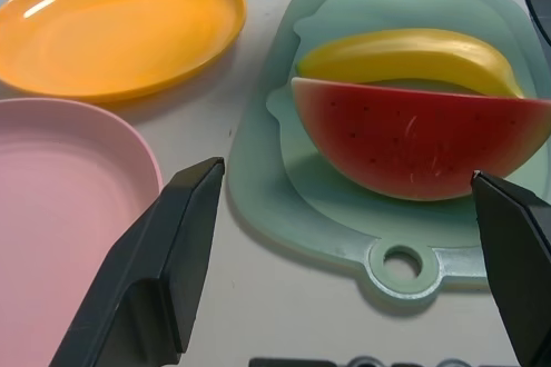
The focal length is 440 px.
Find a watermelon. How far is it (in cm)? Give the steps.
Position in the image: (413, 145)
Endpoints: (308, 134), (531, 154)
Span in pixels = sqrt((531 - 308)**2 + (154 - 134)**2) = 224 px
Actual span ~ 10.8 cm
Distance from the camera = focal length * actual span / span in pixels = 440 * 10.8 / 224 = 21.2 cm
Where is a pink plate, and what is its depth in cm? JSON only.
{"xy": [55, 175], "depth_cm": 25.4}
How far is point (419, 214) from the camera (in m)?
0.23
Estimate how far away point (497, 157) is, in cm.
21.0
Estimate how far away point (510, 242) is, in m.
0.10
